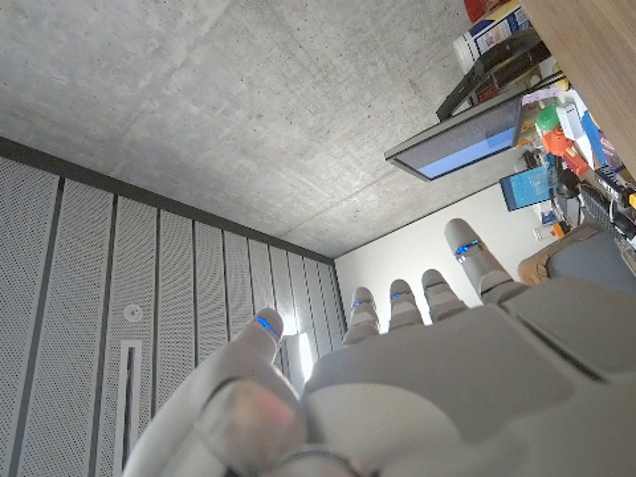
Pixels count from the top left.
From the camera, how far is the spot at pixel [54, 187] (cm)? The camera is 124.3 centimeters from the spot at pixel [54, 187].
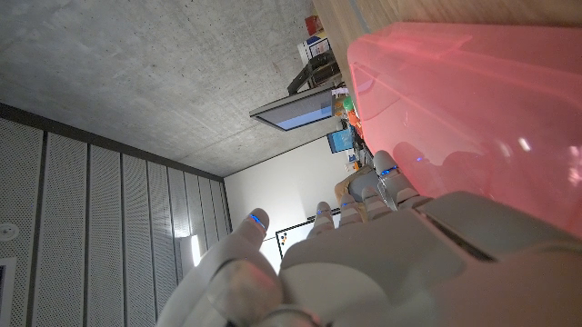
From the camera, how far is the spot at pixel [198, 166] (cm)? The camera is 228.3 centimeters from the spot at pixel [198, 166].
